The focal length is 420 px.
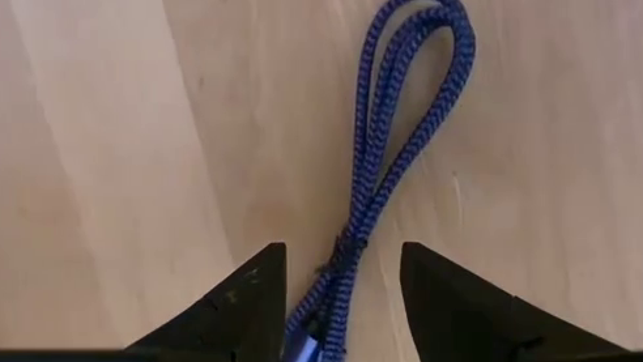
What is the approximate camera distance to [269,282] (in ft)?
0.268

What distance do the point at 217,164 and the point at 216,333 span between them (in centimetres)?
7.6

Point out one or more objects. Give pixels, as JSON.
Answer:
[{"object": "blue-purple cable", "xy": [390, 152]}]

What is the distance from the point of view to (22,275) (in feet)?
0.455

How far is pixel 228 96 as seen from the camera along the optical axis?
0.418 ft

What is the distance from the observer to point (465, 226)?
12.9 cm

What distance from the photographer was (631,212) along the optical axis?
127mm

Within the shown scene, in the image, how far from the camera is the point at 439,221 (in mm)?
130

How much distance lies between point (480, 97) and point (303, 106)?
0.168 feet

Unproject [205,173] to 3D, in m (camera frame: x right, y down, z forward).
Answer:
(-0.036, -0.002, 0.131)

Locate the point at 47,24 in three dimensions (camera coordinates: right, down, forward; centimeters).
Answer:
(-8.4, -4.8, 12.7)

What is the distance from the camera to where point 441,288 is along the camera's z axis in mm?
81

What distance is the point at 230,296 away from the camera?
0.246ft

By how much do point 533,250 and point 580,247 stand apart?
14 mm

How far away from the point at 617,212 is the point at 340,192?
3.24 inches
